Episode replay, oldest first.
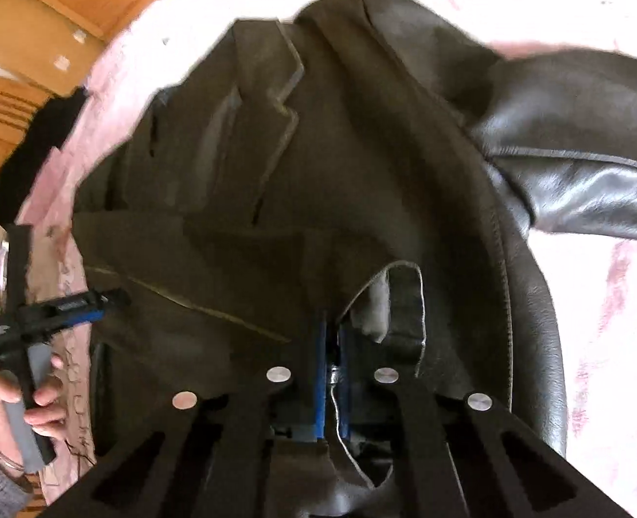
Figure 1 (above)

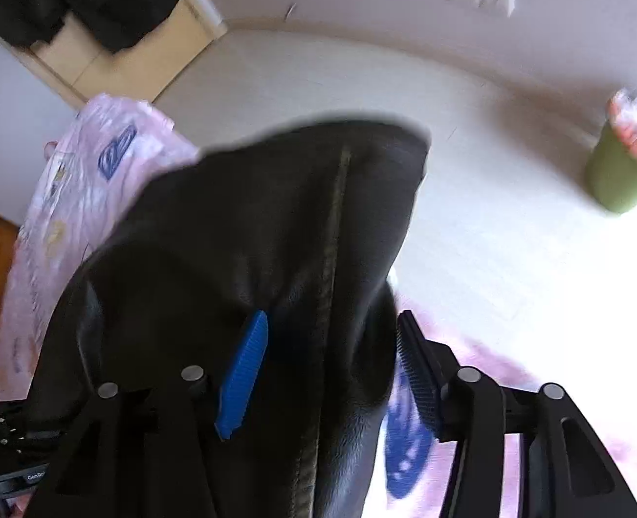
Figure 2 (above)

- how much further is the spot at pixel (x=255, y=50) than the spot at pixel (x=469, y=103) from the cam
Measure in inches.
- 18.7 inches.
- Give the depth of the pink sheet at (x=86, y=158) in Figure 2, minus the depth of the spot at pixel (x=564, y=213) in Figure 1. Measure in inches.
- 15.3 inches.
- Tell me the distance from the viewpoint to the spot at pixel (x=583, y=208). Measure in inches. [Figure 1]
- 5.6 inches.
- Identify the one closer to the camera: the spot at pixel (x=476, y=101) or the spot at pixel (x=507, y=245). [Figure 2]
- The spot at pixel (x=507, y=245).
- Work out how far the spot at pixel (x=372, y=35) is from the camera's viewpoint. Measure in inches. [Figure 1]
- 7.8 inches.
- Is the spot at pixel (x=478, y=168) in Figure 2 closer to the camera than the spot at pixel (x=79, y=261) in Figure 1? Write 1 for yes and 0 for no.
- 0
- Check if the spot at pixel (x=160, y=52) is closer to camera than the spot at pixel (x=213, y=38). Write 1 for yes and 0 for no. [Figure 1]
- 0
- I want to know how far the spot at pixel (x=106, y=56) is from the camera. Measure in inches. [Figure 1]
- 32.3 inches.
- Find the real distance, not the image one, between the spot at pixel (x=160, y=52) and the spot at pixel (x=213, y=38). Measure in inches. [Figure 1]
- 8.8 inches.
